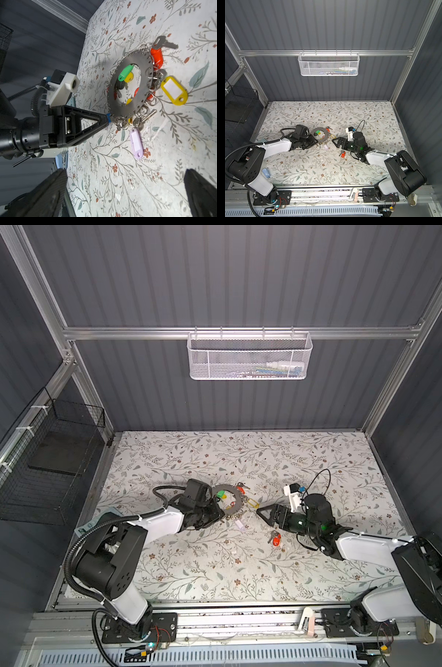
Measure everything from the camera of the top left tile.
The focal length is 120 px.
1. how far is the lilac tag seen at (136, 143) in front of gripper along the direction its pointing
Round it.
Along the tool axis, the lilac tag seen at (136, 143) sits beyond the tool tip by 9 centimeters.
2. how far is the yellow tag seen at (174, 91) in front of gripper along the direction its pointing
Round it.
Along the tool axis, the yellow tag seen at (174, 91) sits beyond the tool tip by 10 centimeters.
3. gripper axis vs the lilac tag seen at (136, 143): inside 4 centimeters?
No.
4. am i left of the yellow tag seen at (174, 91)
Yes.
